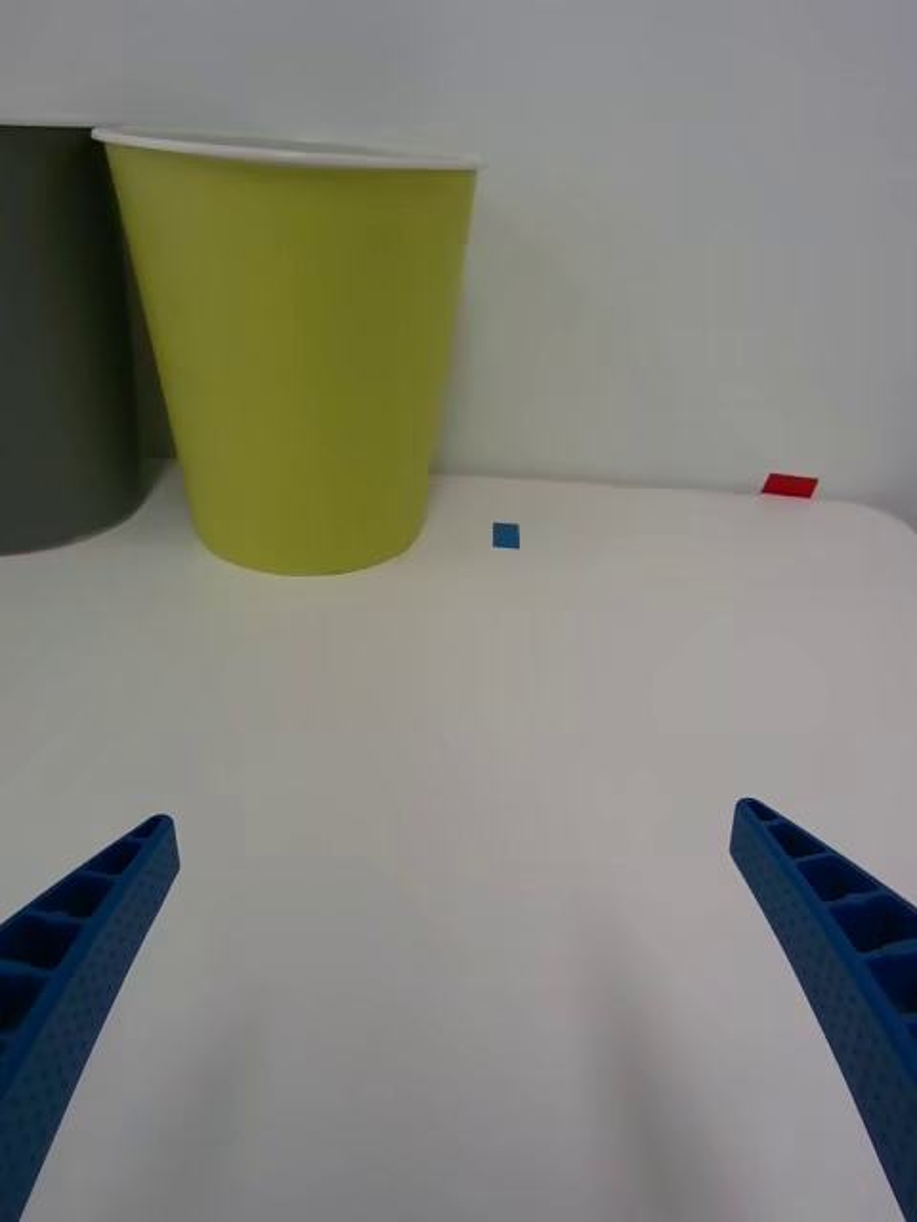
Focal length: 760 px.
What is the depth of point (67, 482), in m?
0.46
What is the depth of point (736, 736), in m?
0.38
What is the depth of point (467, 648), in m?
0.42
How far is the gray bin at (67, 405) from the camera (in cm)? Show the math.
Real span ≈ 23.0 cm
Edges: (70, 128), (70, 539)
Apparent span = 539 - 128 = 411 px
Distance from the camera = focal length × real span / apparent span = 760 × 23.0 / 411 = 42.5 cm
